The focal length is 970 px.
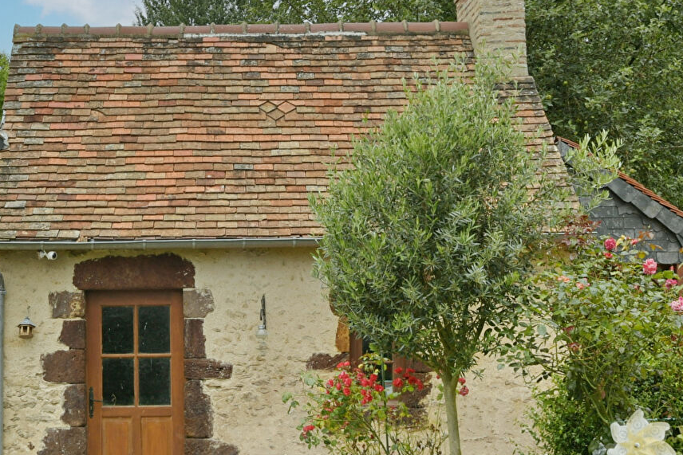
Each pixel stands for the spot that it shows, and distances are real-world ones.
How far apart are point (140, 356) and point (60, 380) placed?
0.87 meters

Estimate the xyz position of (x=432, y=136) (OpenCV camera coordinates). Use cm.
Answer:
(73, -74, 798)

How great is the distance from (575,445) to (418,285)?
217cm

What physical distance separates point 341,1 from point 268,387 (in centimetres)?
1329

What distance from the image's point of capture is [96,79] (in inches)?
463

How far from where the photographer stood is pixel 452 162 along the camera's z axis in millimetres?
7940

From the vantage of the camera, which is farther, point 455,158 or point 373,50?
point 373,50

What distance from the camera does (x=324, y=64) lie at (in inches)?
481

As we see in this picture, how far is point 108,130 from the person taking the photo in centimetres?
1117

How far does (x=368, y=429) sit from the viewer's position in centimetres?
911

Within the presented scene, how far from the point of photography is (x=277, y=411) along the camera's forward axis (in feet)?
33.3

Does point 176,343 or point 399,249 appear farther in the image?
point 176,343

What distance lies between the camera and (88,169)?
10700 millimetres

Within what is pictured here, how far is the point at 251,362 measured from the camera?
10166mm

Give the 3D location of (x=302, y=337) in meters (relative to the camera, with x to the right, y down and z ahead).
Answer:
(-0.42, 1.17, 10.24)

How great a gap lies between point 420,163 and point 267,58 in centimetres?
490

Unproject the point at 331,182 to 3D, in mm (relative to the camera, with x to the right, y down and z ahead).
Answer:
(-91, -393, 8469)

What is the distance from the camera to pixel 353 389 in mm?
8988

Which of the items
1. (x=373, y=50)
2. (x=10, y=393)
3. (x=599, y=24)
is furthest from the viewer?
(x=599, y=24)

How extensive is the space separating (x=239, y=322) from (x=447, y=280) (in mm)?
3078

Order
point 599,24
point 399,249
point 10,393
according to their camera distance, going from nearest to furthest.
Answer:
point 399,249 < point 10,393 < point 599,24

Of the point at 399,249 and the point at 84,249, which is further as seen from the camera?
the point at 84,249

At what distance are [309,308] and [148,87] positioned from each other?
3553mm
